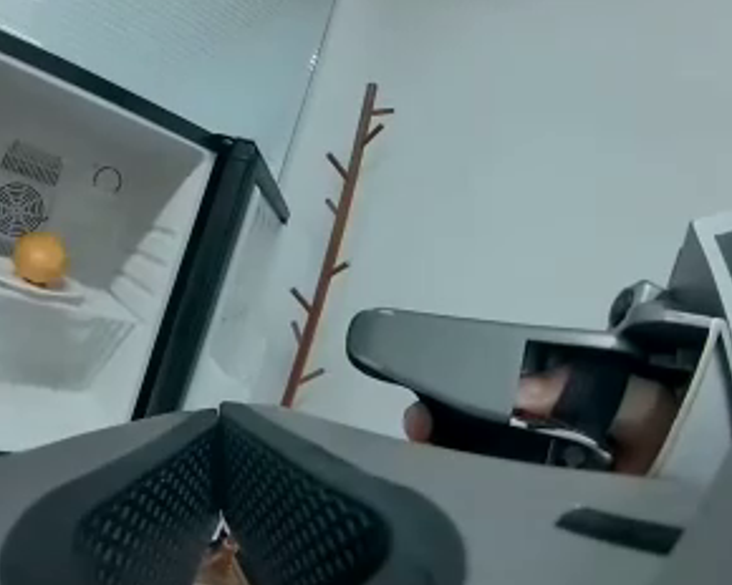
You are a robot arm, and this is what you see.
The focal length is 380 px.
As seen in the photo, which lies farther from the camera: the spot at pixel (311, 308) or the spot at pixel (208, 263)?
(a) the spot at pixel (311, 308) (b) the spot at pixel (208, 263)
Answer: a
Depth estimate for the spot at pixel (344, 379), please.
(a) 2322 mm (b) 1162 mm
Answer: b
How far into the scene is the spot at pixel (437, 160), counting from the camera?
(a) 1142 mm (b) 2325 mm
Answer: a
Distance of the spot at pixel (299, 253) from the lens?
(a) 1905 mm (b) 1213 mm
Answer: b
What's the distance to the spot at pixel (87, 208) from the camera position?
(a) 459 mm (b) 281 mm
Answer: a
